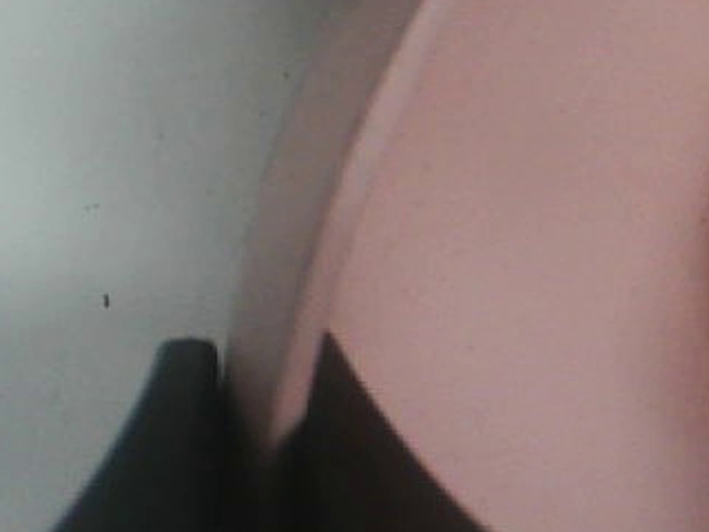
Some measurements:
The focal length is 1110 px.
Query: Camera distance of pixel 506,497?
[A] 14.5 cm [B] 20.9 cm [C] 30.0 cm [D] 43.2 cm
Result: [A]
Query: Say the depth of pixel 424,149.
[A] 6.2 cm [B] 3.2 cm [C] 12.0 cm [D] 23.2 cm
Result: [C]
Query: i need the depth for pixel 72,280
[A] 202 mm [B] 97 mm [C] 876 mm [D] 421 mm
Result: [A]
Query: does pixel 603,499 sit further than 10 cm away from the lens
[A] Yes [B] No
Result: [A]
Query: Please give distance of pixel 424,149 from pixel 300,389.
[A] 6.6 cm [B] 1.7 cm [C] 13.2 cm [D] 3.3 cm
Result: [D]
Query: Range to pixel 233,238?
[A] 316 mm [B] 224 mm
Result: [B]
